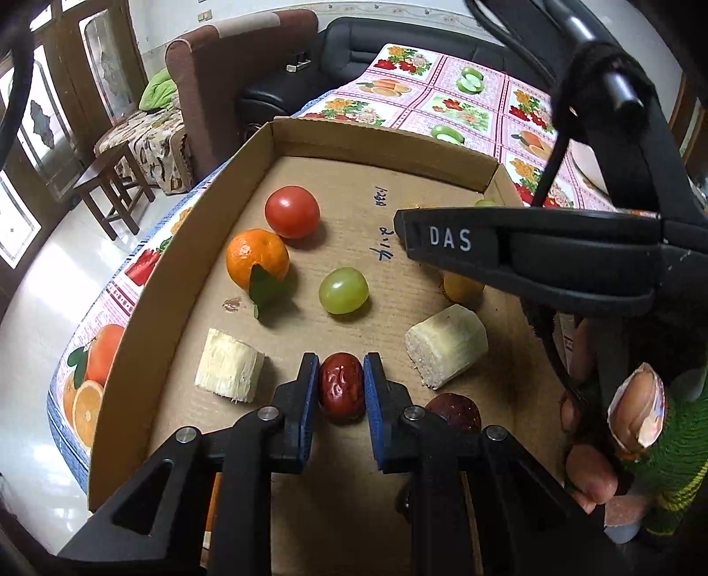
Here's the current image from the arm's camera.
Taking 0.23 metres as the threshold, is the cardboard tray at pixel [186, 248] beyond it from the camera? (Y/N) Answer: N
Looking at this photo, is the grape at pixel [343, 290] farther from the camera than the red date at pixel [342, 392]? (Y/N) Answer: Y
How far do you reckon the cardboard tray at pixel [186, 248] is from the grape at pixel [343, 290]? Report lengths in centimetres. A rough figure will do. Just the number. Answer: 9
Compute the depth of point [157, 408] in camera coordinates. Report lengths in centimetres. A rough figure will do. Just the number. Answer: 11
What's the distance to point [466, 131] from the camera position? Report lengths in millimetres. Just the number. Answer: 274
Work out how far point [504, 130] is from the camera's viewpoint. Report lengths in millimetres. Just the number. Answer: 291
